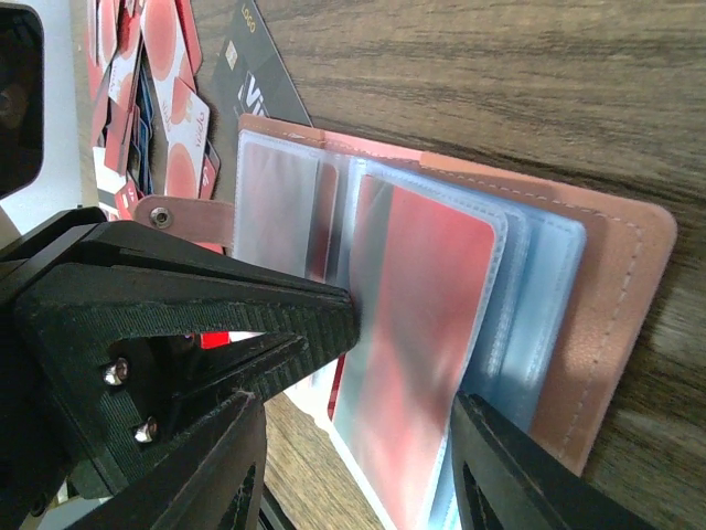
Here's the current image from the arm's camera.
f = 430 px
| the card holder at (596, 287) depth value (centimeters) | 8.1 |
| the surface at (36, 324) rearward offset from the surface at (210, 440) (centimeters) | 2.2 |
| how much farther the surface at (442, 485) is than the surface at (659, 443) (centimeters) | 2.9 |
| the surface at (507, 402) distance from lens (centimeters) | 9.3 |
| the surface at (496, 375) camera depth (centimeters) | 9.4 |
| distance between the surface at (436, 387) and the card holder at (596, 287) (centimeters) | 4.4 |
